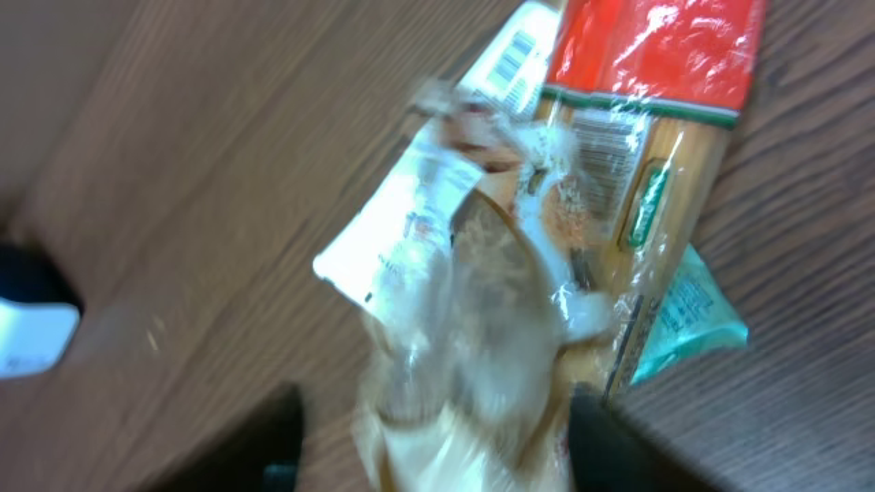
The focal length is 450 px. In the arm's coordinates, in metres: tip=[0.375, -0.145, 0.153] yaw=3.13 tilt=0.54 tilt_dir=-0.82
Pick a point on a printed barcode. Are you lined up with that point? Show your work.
Printed barcode: pixel (517, 52)
Going straight down, the gripper lands at: (547, 296)
Gap right in the picture ≈ -0.008 m
Gap up in the picture ≈ 0.118 m
Picture right, in the arm's axes = (cos(yaw), sin(yaw)) = (cos(3.13), sin(3.13)) = (-1.000, 0.012)
Picture up, in the arm's axes = (-sin(yaw), cos(yaw)) = (-0.012, -1.000)
Move = gap right × picture right + gap up × picture up = -0.008 × (-1.000, 0.012) + 0.118 × (-0.012, -1.000) = (0.007, -0.118) m
Target = tip + move = (0.375, -0.145) + (0.007, -0.118) = (0.382, -0.263) m
Length of the move = √(0.007² + (-0.118)²) = 0.118 m
Lined up (within 0.02 m)? 0.118 ≥ 0.02, so no
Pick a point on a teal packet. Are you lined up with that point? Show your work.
Teal packet: pixel (700, 327)
Going straight down, the gripper lands at: (547, 296)
Gap right in the picture ≈ 0.069 m
Gap up in the picture ≈ -0.003 m
Picture right, in the arm's axes = (cos(yaw), sin(yaw)) = (cos(3.13), sin(3.13)) = (-1.000, 0.012)
Picture up, in the arm's axes = (-sin(yaw), cos(yaw)) = (-0.012, -1.000)
Move = gap right × picture right + gap up × picture up = 0.069 × (-1.000, 0.012) + (-0.003) × (-0.012, -1.000) = (-0.069, 0.004) m
Target = tip + move = (0.375, -0.145) + (-0.069, 0.004) = (0.306, -0.141) m
Length of the move = √((-0.069)² + 0.004²) = 0.069 m
Lined up (within 0.02 m)? 0.069 ≥ 0.02, so no
